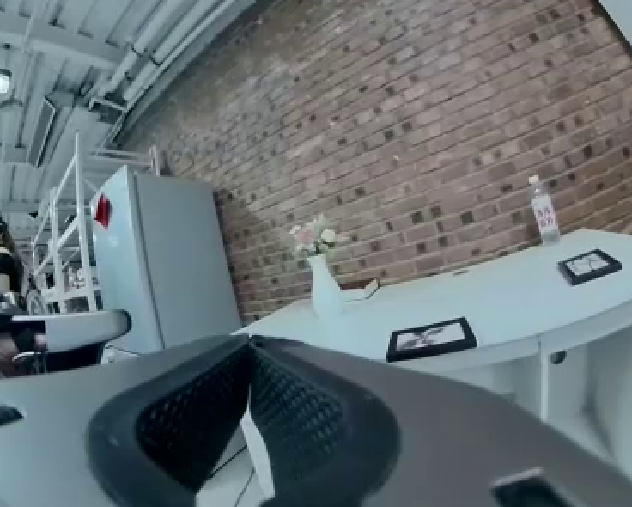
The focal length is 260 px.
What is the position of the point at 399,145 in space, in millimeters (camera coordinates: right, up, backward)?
(360, 431, -1020)

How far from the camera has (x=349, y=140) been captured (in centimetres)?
110.0

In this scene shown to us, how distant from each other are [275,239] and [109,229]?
867mm

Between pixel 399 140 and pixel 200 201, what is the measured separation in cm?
105.6

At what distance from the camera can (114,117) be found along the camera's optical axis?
1.75m

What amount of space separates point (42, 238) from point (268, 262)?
3.31 meters

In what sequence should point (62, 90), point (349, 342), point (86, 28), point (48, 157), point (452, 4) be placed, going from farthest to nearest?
point (48, 157), point (62, 90), point (86, 28), point (452, 4), point (349, 342)

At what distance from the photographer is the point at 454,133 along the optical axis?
92.4 centimetres

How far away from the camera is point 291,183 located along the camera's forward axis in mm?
1256

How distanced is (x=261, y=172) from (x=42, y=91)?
2.50 m

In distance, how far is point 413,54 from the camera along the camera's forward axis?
0.91 m

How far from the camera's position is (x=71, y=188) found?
55.66 inches

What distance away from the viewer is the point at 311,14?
1042 millimetres

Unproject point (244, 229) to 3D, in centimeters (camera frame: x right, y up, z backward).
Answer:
(-40.1, 13.1, -142.3)

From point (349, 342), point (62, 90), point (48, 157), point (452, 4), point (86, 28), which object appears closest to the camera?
point (349, 342)

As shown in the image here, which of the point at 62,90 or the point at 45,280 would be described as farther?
the point at 45,280

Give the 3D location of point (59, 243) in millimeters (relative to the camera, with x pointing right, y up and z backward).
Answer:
(-1999, -15, -1419)

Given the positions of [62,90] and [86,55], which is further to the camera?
[62,90]

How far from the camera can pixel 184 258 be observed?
115.2cm

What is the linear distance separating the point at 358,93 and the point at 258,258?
977mm

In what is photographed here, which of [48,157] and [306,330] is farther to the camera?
[48,157]

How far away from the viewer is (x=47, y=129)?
4.688ft

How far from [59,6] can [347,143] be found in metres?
2.23
